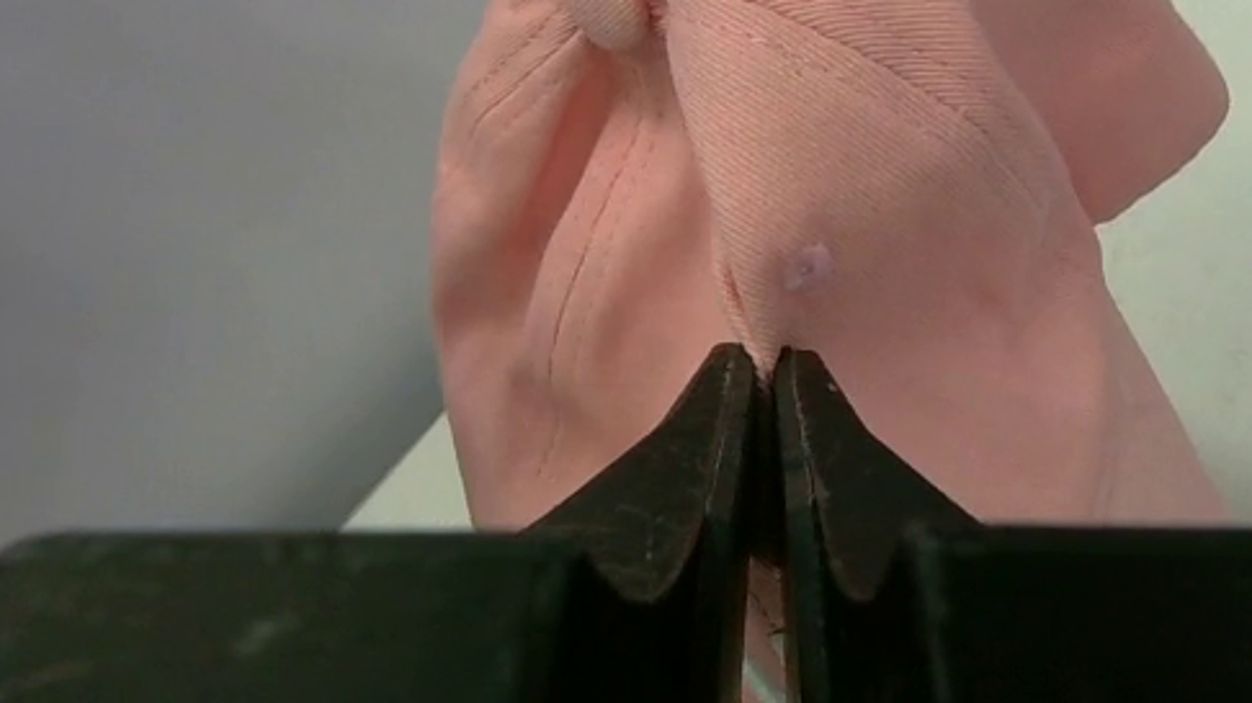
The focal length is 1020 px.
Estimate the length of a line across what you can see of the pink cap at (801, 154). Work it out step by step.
Actual span ≈ 13.4 cm
Edge pixels: (440, 157), (1195, 151)
Span in pixels = √((1195 - 440)² + (157 - 151)²) = 755 px
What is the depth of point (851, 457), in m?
0.10
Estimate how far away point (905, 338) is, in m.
0.14
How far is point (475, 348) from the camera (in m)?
0.18
